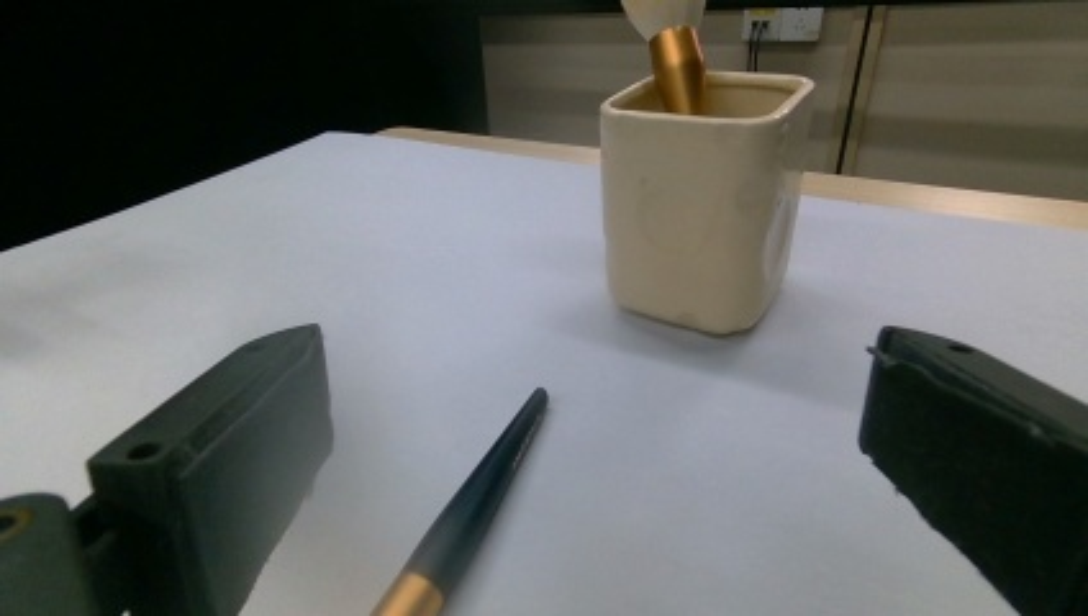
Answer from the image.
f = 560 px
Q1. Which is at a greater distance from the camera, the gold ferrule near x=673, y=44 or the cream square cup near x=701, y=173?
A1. Looks like the gold ferrule.

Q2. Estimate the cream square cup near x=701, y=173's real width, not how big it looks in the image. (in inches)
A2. 3.5 in wide.

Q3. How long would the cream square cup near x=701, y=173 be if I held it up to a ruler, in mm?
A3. Somewhere around 131 mm.

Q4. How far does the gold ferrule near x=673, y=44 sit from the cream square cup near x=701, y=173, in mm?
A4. Close to 80 mm.

